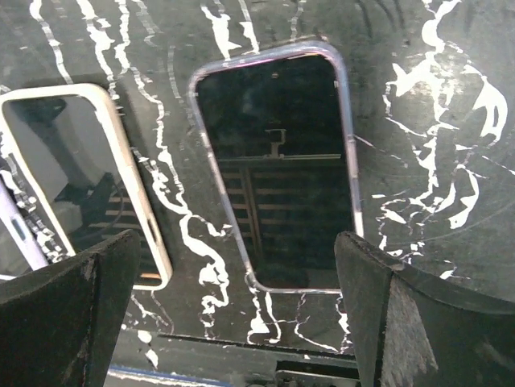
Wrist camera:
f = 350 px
- Forward distance along the approach axis, fingertips to the phone at pixel (60, 125)? Tell me briefly.
- Something like 83mm.
- Which way, and how far, should the hand shift sideways to be centered on the phone at pixel (60, 125)? Tell me briefly.
- Close to 105mm left.
